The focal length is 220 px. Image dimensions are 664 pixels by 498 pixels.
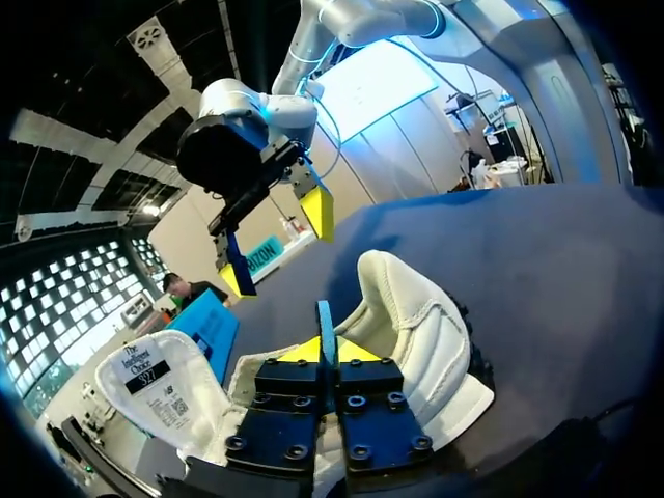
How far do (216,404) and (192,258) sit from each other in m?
2.54

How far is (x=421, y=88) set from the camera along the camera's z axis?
132.7 centimetres

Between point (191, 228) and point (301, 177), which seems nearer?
point (301, 177)

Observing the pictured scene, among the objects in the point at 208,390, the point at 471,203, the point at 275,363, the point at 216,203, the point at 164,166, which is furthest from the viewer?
the point at 164,166

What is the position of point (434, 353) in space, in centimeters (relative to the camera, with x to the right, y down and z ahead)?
(4.8, 4.6, 8.6)

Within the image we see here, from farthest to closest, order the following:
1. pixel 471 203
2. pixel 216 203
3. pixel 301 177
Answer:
pixel 216 203
pixel 471 203
pixel 301 177

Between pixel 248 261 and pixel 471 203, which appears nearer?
pixel 471 203

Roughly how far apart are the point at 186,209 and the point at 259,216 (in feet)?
2.97

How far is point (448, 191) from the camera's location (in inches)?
91.01

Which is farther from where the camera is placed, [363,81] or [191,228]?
[191,228]

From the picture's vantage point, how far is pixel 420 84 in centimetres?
131.1

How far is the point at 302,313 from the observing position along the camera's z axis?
0.41 meters

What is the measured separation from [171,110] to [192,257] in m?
4.36

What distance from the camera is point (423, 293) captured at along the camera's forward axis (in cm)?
9.6

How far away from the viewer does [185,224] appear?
207.2cm

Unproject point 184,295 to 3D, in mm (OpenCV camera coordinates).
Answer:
(-1283, 360, 1600)

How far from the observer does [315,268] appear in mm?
614

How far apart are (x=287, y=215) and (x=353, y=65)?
158.5 cm

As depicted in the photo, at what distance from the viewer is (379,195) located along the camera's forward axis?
2197 millimetres

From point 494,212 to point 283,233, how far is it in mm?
2049

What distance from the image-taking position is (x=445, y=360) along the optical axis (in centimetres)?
8.8

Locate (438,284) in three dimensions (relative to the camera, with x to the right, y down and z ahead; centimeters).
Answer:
(13.0, 3.7, 24.0)

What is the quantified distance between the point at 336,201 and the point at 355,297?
1.87m
